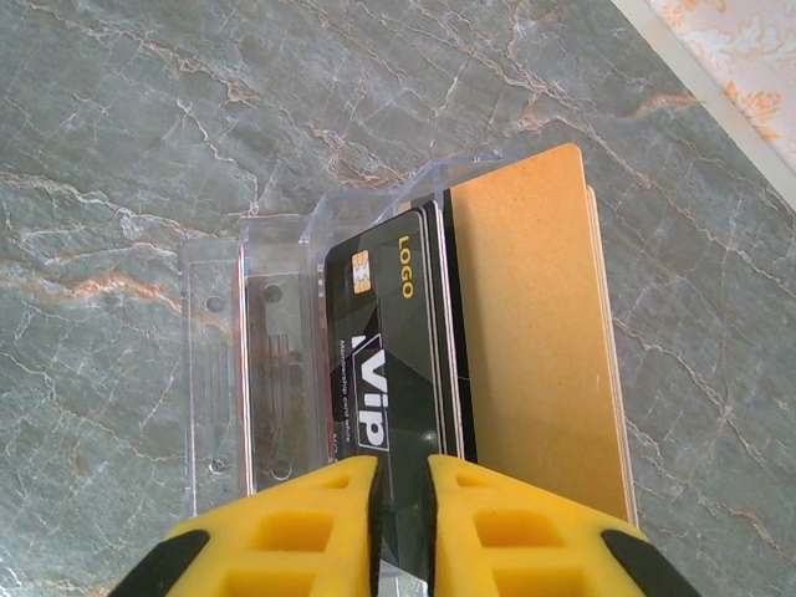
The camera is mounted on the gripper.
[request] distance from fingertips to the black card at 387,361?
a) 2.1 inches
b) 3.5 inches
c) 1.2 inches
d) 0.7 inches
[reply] c
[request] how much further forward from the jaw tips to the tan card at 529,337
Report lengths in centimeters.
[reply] 1.4 centimeters
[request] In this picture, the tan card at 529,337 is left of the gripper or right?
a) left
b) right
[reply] b
